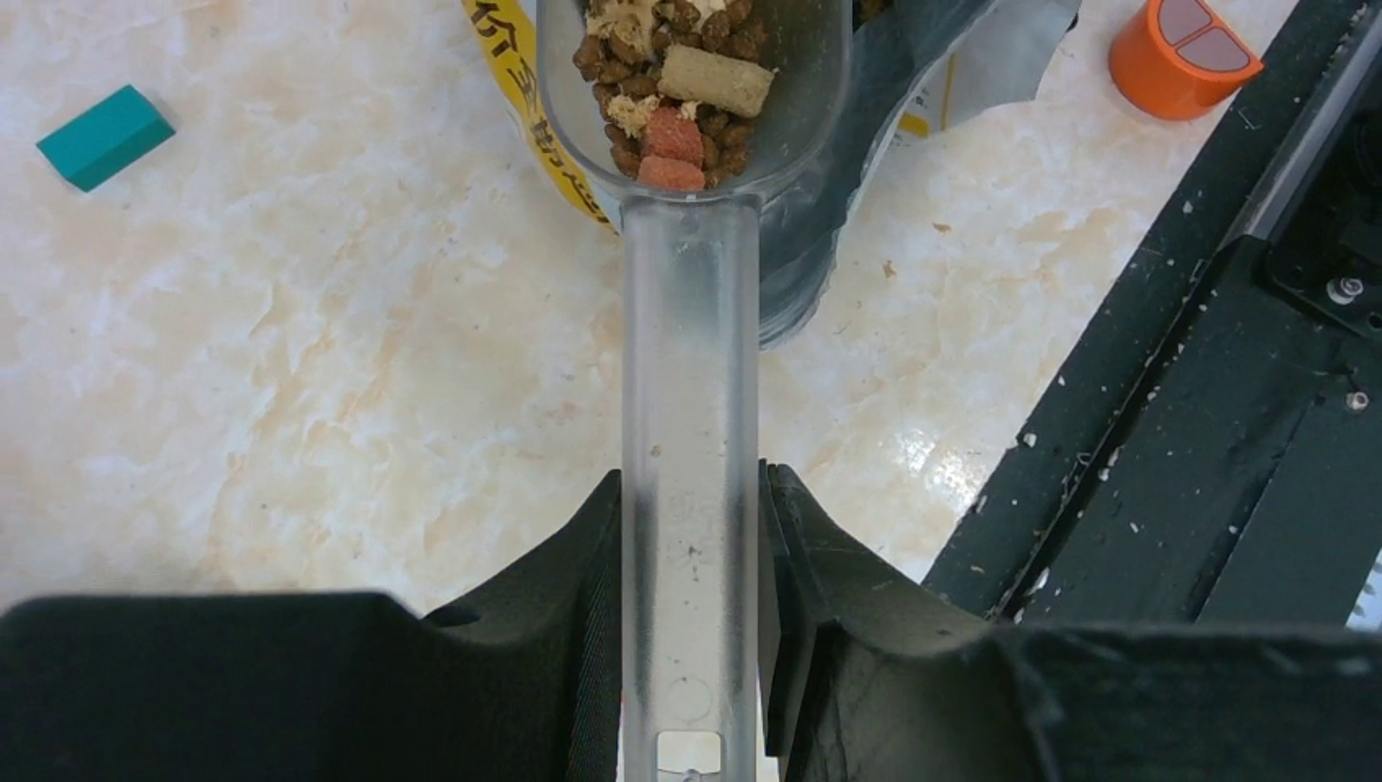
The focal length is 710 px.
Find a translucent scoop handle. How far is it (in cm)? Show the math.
Position in the image: (688, 240)
Opposite edges: (623, 488), (755, 488)
Apparent size = 755 - 623 = 132 px
True size ~ 2.3 cm
Depth = focal length * true size / apparent size = 710 * 2.3 / 132 = 12.4 cm
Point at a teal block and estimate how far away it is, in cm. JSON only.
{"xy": [118, 131], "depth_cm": 32.7}
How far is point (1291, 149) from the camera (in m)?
0.363
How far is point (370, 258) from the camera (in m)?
0.330
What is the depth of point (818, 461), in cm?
31.5
